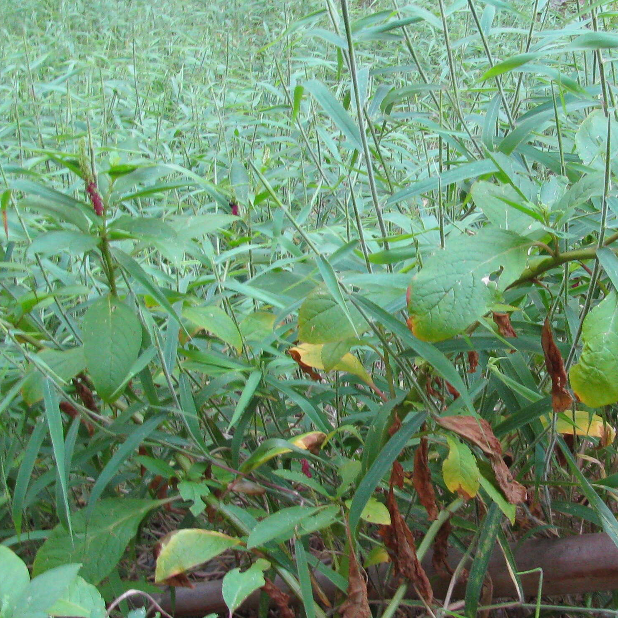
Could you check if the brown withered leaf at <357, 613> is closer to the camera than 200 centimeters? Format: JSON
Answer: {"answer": true}
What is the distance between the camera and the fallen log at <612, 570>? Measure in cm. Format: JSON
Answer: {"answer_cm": 111.0}
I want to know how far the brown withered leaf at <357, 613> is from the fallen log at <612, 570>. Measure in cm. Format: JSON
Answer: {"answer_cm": 26.6}
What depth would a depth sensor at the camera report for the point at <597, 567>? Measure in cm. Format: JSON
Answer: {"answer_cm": 111.8}
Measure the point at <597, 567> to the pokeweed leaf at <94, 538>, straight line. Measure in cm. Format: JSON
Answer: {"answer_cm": 50.1}
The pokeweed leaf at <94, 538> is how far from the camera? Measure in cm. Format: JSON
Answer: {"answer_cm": 105.6}
